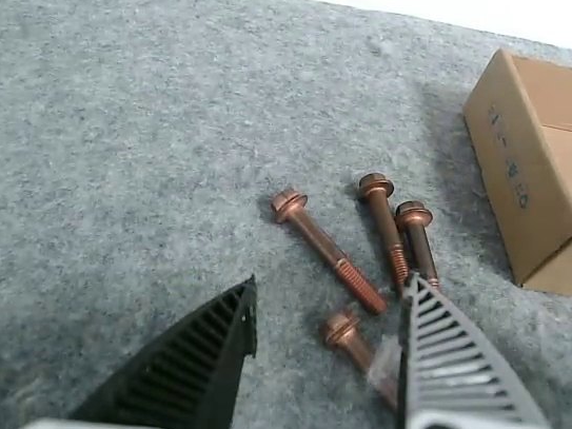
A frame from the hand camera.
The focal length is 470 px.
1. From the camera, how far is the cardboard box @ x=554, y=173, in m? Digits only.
0.240
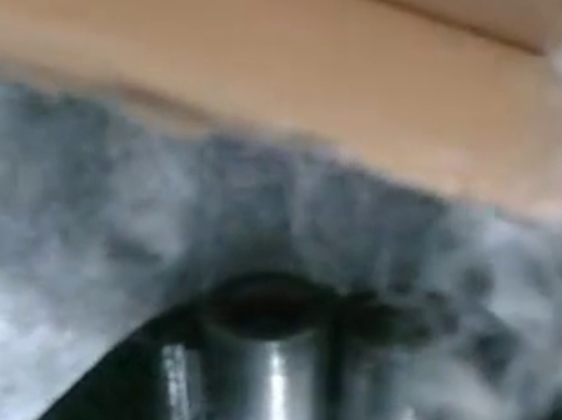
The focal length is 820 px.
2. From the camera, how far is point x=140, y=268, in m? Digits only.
0.116
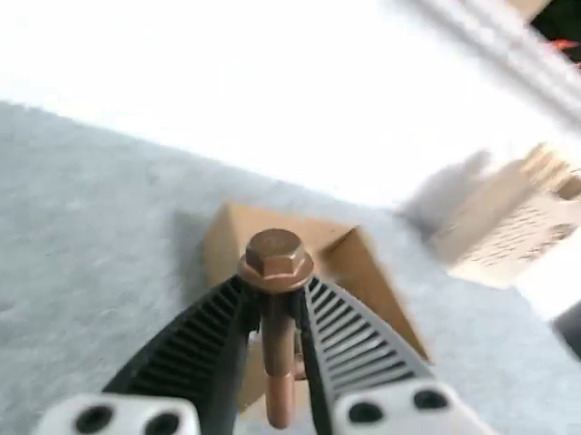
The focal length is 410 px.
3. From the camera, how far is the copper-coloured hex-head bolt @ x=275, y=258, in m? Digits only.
0.112
